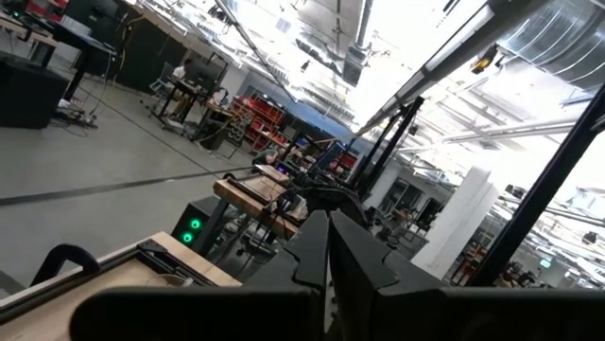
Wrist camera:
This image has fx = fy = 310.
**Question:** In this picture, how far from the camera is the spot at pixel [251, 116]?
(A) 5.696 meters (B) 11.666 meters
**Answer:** (A) 5.696 meters

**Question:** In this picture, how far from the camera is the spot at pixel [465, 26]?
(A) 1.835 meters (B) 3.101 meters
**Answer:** (A) 1.835 meters

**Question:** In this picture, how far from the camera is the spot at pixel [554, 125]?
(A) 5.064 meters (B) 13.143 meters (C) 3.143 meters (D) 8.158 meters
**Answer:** (C) 3.143 meters

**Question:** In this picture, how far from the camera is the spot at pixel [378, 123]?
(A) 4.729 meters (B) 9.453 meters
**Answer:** (A) 4.729 meters

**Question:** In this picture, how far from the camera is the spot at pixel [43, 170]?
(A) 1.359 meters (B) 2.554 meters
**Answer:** (B) 2.554 meters

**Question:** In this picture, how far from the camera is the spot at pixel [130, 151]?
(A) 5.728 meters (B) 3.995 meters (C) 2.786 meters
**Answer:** (B) 3.995 meters

